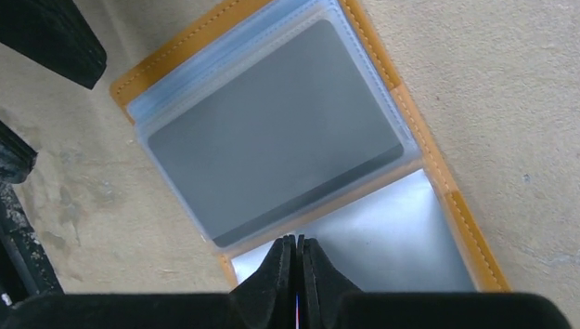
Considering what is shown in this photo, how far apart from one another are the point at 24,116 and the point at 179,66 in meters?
0.094

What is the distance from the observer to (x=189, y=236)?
0.607ft

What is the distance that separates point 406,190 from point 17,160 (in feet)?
0.400

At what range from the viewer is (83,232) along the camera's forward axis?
20.2 cm

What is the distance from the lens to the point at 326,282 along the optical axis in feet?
0.308

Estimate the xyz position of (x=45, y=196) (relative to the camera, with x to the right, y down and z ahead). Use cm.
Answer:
(-12.2, 1.6, 20.3)

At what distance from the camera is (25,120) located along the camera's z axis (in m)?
0.194

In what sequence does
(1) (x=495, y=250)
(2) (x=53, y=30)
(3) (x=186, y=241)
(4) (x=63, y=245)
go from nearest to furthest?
(2) (x=53, y=30), (1) (x=495, y=250), (3) (x=186, y=241), (4) (x=63, y=245)

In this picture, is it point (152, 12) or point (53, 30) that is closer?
point (53, 30)

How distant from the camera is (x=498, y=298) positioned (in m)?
0.034

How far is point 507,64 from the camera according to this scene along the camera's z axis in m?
0.133

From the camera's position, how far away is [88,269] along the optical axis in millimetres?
207

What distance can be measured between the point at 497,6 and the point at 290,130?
8.1 cm

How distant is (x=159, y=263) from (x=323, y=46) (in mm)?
128

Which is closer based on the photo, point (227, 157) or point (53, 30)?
point (53, 30)

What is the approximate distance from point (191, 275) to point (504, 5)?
168 mm

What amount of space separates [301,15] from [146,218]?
117 mm

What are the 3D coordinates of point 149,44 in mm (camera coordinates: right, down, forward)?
(-58, -50, 166)

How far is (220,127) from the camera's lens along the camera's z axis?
0.152 m

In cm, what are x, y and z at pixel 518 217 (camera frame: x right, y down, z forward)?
(8.3, 1.9, 14.4)

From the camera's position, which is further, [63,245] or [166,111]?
[63,245]

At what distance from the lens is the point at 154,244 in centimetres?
19.2

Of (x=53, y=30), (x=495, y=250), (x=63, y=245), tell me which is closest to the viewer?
(x=53, y=30)
